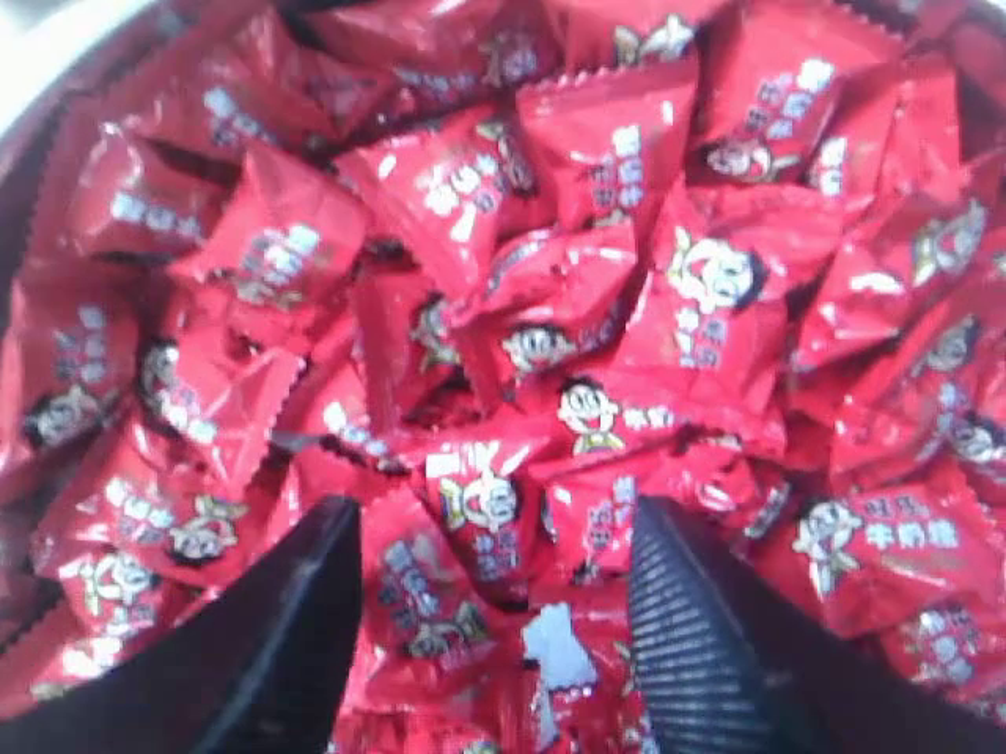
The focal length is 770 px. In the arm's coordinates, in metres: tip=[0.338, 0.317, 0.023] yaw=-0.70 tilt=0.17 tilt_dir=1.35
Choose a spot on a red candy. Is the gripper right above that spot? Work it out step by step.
Red candy: at (483, 506)
Going straight down, the gripper lands at: (502, 509)
Error right in the image ≈ -0.004 m
Error up in the image ≈ 0.000 m
Image right, in the arm's axes = (cos(yaw), sin(yaw)) = (cos(-0.70), sin(-0.70)) = (0.765, -0.644)
Image up, in the arm's axes = (-sin(yaw), cos(yaw)) = (0.644, 0.765)
Move = error right × image right + error up × image up = -0.004 × (0.765, -0.644) + 0.000 × (0.644, 0.765) = (-0.003, 0.003) m
New position = tip + move = (0.338, 0.317) + (-0.003, 0.003) = (0.335, 0.320) m
Distance to move = √((-0.003)² + 0.003²) = 0.004 m
Lined up (within 0.02 m)? 0.004 < 0.02, so yes
